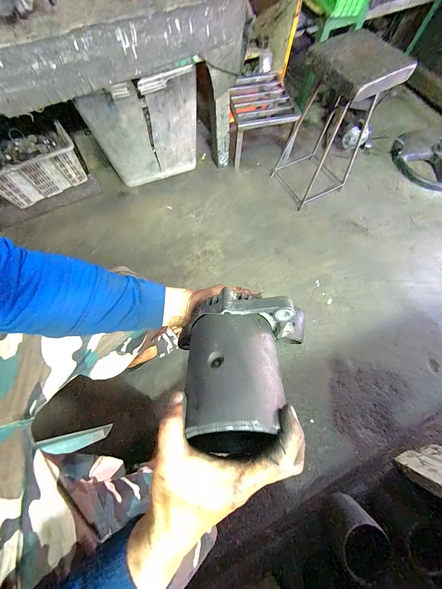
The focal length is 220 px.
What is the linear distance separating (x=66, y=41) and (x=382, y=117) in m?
1.647

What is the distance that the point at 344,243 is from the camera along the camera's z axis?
3.287 ft

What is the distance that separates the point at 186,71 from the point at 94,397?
1166 mm

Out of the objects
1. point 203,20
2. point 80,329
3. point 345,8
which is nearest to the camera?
point 80,329

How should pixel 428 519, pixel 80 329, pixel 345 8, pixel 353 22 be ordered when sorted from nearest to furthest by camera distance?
pixel 80 329 < pixel 428 519 < pixel 345 8 < pixel 353 22

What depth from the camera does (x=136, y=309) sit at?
0.316m

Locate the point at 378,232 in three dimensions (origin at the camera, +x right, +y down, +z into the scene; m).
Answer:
(0.734, -0.289, 1.026)

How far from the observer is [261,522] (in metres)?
0.644

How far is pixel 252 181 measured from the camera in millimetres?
1111

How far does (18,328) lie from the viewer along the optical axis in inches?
10.99

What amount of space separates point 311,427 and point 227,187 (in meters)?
1.086

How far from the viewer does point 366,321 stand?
0.878 metres

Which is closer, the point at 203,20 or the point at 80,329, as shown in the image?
the point at 80,329

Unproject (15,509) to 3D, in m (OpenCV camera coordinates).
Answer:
(-0.241, 0.252, 0.258)

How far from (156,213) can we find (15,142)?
62.5 cm

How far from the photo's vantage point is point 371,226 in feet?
3.394

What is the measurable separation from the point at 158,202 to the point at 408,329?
121.0 centimetres

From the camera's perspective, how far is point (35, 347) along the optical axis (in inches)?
12.33

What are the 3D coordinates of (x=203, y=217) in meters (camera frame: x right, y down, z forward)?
(-0.082, -0.364, 1.038)

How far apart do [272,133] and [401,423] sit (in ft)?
4.785

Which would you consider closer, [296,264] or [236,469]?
[236,469]

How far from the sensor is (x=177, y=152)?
990 millimetres

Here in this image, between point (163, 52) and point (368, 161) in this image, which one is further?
point (368, 161)
